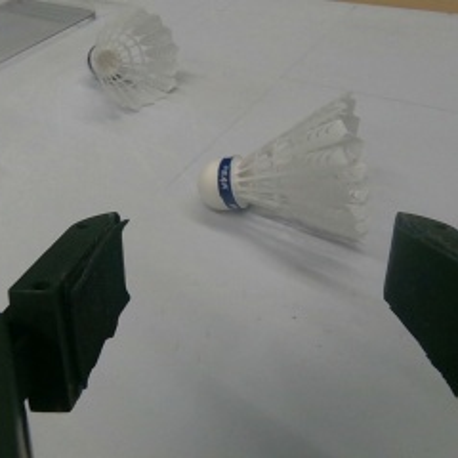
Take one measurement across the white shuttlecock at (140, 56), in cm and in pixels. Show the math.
Physical span ≈ 6.0 cm
Edge pixels: (99, 82), (170, 38)
Span in the image = sqrt((170 - 99)^2 + (82 - 38)^2) = 84 px
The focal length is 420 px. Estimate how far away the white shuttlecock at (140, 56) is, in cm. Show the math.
Distance from the camera = focal length * physical span / span in the image = 420 * 6.0 / 84 = 30.0 cm
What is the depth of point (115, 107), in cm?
29.9
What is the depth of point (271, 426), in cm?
13.9
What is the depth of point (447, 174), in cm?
21.3
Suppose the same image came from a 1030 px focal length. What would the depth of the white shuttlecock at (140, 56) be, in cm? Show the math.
Distance from the camera = focal length * physical span / span in the image = 1030 * 6.0 / 84 = 73.6 cm
